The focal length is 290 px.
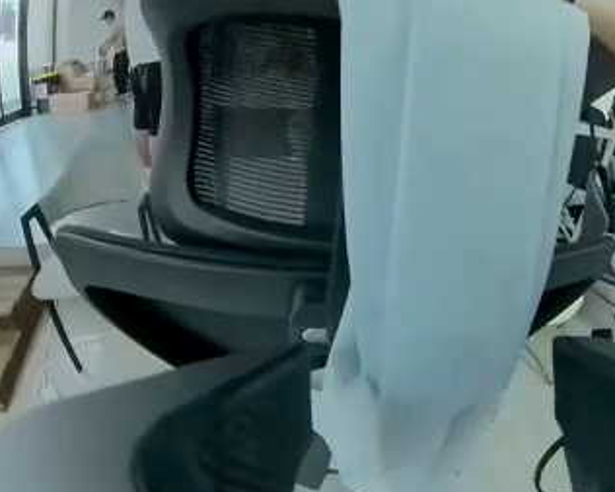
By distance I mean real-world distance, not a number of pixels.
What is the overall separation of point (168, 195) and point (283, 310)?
10.9cm

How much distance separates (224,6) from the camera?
0.351 ft

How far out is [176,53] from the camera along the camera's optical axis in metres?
0.147

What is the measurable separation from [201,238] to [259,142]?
7.7cm

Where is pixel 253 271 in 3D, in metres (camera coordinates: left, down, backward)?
(0.030, 0.014, -0.173)

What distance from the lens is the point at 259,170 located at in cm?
18.5

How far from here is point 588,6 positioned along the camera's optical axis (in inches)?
4.77

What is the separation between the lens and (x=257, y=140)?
0.176 meters

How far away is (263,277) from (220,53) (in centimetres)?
12.4

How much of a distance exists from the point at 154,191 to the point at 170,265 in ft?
0.205

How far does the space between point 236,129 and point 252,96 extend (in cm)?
2.3

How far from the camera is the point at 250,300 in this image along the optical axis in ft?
0.598

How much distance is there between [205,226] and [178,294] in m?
0.046

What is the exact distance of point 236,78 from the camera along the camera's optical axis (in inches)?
6.16

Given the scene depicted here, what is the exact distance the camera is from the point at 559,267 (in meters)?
0.163

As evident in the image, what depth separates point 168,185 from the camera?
20.6 centimetres

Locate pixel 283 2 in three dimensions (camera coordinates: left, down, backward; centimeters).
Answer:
(1.8, -9.5, -10.0)

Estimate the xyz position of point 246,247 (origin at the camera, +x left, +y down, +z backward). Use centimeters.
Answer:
(3.9, 0.2, -20.2)
